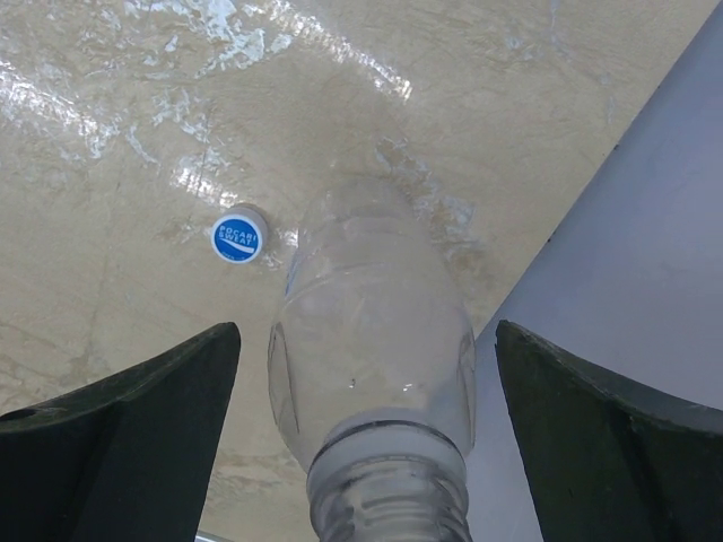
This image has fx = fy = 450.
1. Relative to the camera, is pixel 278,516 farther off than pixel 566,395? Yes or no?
yes
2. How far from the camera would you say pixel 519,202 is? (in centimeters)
26.8 cm
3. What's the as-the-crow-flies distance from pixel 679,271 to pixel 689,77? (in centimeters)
12.6 cm
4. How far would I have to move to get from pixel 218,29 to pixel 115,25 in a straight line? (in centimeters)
5.0 cm
